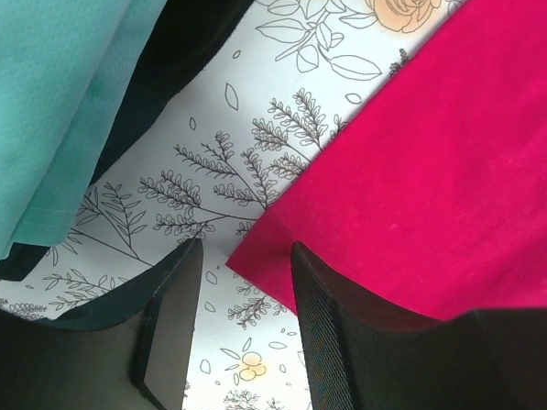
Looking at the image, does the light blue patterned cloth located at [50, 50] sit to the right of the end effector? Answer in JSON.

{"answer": false}

